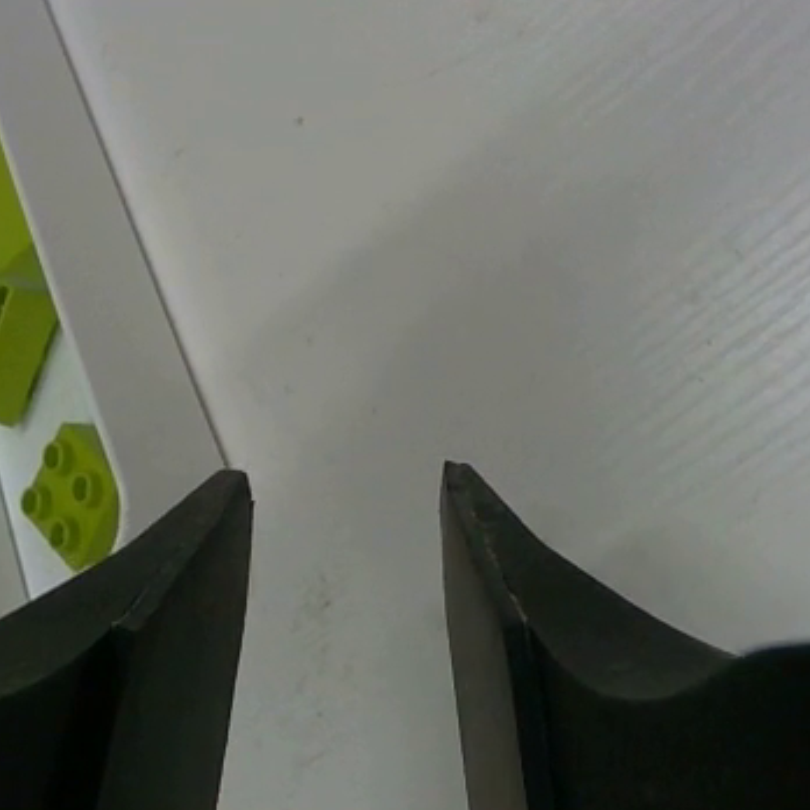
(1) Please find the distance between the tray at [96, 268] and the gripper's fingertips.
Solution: 5.8 inches.
